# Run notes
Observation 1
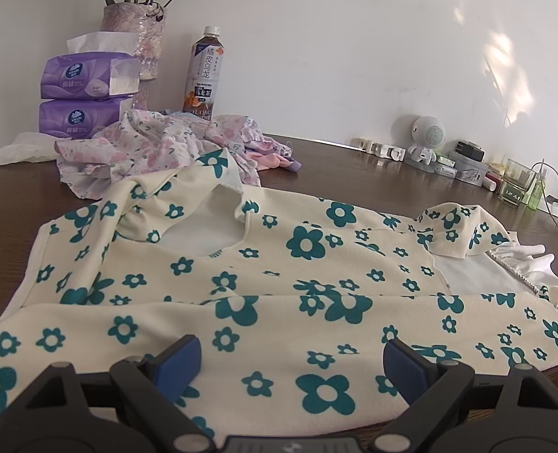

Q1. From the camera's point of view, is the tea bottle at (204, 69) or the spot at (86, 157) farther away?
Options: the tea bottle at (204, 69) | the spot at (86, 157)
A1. the tea bottle at (204, 69)

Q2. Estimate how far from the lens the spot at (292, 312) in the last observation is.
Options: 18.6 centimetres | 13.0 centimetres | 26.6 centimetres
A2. 18.6 centimetres

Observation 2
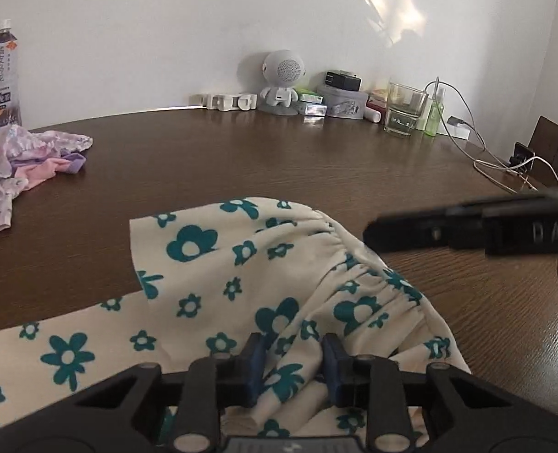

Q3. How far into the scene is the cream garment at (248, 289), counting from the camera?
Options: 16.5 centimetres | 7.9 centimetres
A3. 16.5 centimetres

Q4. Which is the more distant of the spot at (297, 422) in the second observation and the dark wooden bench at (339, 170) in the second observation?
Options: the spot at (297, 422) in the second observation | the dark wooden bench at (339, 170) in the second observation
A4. the dark wooden bench at (339, 170) in the second observation

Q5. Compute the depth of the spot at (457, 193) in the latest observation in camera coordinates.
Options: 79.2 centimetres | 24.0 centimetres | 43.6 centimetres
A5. 43.6 centimetres

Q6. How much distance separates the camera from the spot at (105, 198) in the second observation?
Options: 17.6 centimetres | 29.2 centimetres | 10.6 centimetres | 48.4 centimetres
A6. 29.2 centimetres

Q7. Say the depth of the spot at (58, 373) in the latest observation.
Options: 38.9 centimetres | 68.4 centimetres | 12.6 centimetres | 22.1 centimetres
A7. 12.6 centimetres

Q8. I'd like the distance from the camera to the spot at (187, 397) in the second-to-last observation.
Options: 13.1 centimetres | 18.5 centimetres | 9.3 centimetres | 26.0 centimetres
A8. 13.1 centimetres

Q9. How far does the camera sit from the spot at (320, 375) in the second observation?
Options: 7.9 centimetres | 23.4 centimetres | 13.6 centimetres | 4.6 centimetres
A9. 13.6 centimetres

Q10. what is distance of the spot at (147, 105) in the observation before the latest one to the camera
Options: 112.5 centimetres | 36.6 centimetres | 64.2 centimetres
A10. 64.2 centimetres

